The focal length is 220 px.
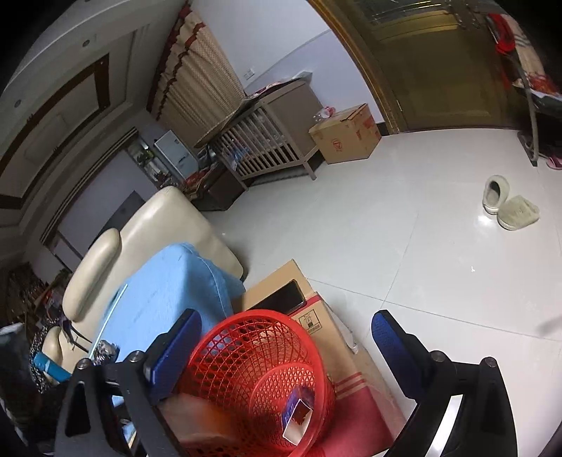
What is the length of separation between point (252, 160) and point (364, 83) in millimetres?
1397

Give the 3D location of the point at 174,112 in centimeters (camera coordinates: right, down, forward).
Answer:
(-212.9, -260.8, 317.7)

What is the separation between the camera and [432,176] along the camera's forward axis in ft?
3.391

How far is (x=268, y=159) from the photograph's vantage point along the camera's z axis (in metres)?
2.025

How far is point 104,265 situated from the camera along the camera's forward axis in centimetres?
72.8

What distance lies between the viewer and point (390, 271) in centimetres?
84.3

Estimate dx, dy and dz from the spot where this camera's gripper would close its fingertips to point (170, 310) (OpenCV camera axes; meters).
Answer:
(-0.208, 0.077, 0.213)

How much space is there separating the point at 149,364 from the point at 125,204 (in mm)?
5043

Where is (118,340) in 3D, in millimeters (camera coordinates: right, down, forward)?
(-451, 253, 421)

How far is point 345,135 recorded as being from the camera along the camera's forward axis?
154.2 cm

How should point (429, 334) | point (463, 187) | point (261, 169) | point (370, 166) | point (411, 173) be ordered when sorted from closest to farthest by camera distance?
point (429, 334) < point (463, 187) < point (411, 173) < point (370, 166) < point (261, 169)

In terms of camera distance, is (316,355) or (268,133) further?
(268,133)

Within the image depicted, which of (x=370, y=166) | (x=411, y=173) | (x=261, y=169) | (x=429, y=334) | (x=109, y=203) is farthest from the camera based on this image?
(x=109, y=203)

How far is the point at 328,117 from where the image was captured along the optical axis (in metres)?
1.728

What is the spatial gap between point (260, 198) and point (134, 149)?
3765mm

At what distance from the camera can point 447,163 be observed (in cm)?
101.0

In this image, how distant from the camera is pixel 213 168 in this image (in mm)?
2681

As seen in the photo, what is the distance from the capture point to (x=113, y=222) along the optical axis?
354.3 cm

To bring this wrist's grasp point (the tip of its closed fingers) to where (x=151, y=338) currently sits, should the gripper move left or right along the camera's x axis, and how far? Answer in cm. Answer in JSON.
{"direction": "left", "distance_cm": 24.4}

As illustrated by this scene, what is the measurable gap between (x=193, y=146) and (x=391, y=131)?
379.1cm

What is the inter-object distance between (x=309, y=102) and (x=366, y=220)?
1.377 m

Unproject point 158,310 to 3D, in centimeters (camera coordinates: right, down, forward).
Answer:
(-25.6, 12.8, 37.6)

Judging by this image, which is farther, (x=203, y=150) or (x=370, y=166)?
(x=203, y=150)

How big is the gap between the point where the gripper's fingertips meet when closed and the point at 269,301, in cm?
36.2

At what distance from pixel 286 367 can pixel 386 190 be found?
121.0cm

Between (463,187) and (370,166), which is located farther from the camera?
(370,166)

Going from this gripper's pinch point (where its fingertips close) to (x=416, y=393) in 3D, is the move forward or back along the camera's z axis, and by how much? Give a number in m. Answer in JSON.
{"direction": "back", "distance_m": 0.070}
